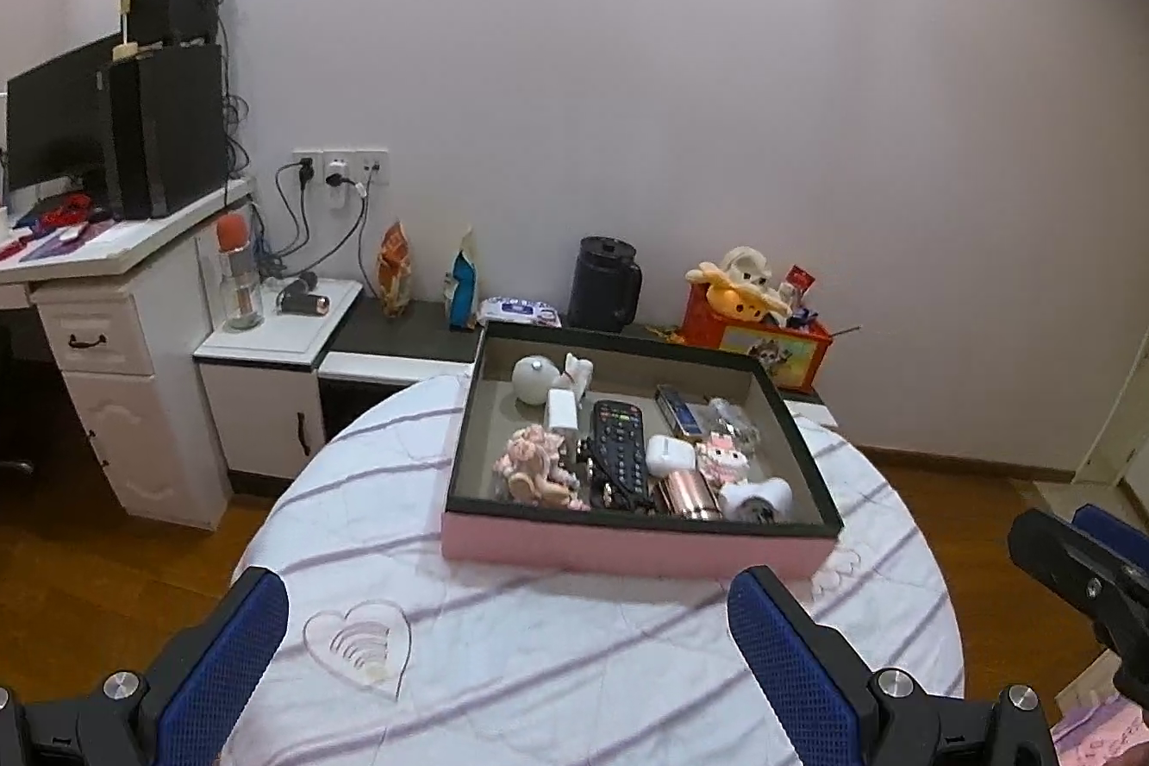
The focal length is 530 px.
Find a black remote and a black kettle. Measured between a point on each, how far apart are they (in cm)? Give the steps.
Black remote: at (618, 446), depth ~ 42.9 cm
Black kettle: at (603, 282), depth ~ 114.5 cm
Offset in the image plane ~ 34.8 cm
Depth offset = 114.5 - 42.9 = 71.6 cm
Distance = sqrt(offset in the image plane**2 + depth offset**2) = sqrt(34.8**2 + 71.6**2) = 79.6 cm
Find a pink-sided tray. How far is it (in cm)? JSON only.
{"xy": [629, 551], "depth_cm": 33.5}
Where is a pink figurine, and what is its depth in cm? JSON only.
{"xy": [536, 467], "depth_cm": 35.5}
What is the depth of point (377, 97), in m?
1.05
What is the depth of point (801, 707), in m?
0.07
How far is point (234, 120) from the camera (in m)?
1.07
